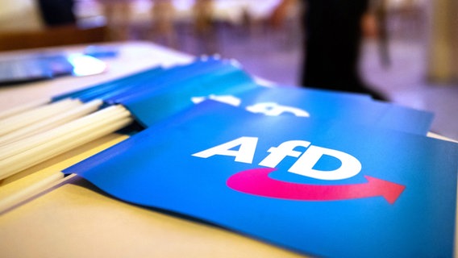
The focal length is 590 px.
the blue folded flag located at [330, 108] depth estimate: 0.428 m
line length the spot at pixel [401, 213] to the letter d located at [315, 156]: 0.064 m
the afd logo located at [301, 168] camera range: 0.324 m
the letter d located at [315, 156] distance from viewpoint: 0.336 m
